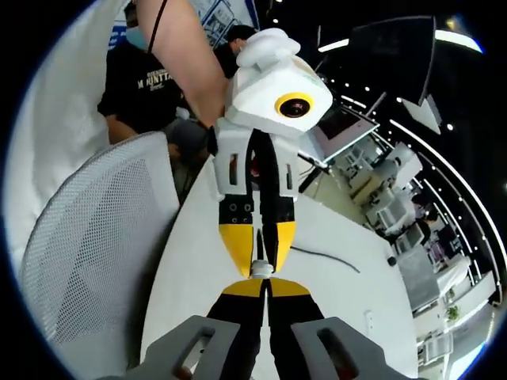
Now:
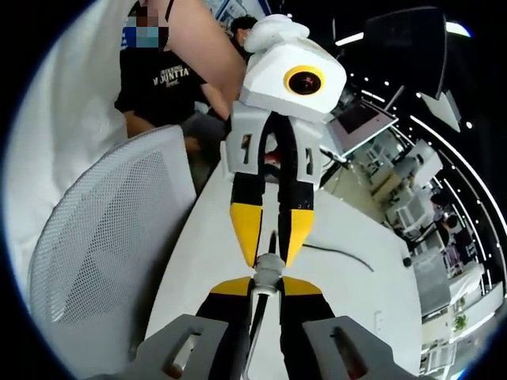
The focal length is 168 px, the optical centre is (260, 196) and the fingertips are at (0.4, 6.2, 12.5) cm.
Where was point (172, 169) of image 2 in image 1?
[155, 177]
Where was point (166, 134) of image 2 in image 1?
[150, 141]
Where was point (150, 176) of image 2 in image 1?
[134, 184]
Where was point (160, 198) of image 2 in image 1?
[145, 206]
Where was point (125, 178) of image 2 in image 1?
[109, 187]
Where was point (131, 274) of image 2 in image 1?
[120, 287]
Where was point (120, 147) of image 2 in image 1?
[103, 154]
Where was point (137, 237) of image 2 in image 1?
[123, 248]
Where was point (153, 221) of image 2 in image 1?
[138, 231]
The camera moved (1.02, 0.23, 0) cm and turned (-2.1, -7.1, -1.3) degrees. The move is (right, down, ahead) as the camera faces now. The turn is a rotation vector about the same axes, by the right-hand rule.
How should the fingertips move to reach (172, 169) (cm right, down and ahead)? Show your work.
Match in image 1: (155, 177)
Lens distortion: too large to triangulate
Estimated depth ≈ 26.0 cm
Right of the camera ≈ -15.2 cm
Down from the camera ≈ -4.7 cm
From the fingertips = (right, down, depth) - fingertips = (-15.2, -4.7, 26.0) - (0.4, 6.2, 12.5) = (-15.6, -10.9, 13.5) cm
Would closing now pinch that exact spot? no
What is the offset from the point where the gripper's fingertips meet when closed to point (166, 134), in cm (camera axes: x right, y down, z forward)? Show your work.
Match in image 1: (150, 141)
Lens distortion: too large to triangulate
Estimated depth ≈ 21.7 cm
Right of the camera ≈ -14.4 cm
Down from the camera ≈ -9.6 cm
From the fingertips = (right, down, depth) - fingertips = (-14.4, -9.6, 21.7) - (0.4, 6.2, 12.5) = (-14.8, -15.8, 9.2) cm
Would closing now pinch that exact spot? no
